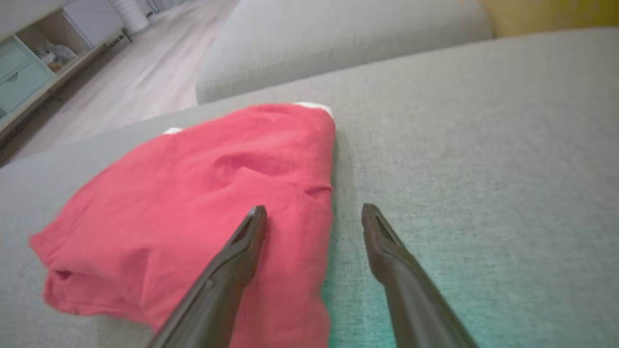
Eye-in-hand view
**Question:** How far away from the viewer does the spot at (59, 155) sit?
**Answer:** 0.322 metres

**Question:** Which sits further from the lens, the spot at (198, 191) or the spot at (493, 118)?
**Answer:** The spot at (493, 118)

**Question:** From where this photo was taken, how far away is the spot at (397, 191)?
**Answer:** 0.147 metres

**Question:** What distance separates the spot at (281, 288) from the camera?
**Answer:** 0.091 metres

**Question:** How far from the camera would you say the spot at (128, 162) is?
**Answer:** 0.154 metres

